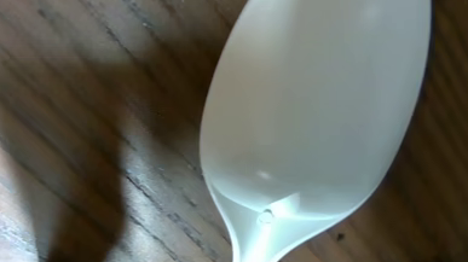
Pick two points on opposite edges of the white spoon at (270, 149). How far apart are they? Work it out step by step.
Real size ≈ 3.9 cm
Edges: (201, 128), (378, 182)
Apparent size = sqrt((378 - 201)^2 + (182 - 128)^2) = 185 px
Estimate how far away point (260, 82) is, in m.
0.07
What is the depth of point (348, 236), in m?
0.09
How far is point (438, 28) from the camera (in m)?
0.07
